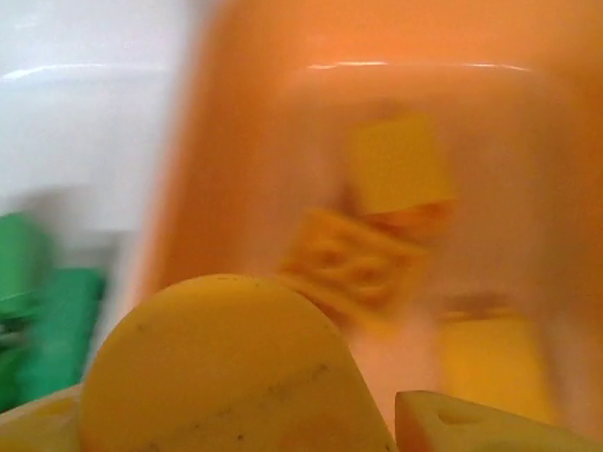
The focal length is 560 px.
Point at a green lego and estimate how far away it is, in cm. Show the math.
Position in the image: (59, 336)
Edges: (29, 327), (89, 343)
Apparent size = sqrt((89 - 29)**2 + (343 - 327)**2) = 62 px
True size ~ 2.4 cm
Distance = focal length * true size / apparent size = 560 * 2.4 / 62 = 21.7 cm
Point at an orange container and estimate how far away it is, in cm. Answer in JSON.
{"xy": [533, 42], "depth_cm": 22.6}
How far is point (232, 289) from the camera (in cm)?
7.6
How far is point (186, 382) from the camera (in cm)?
6.9
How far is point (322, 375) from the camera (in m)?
0.069
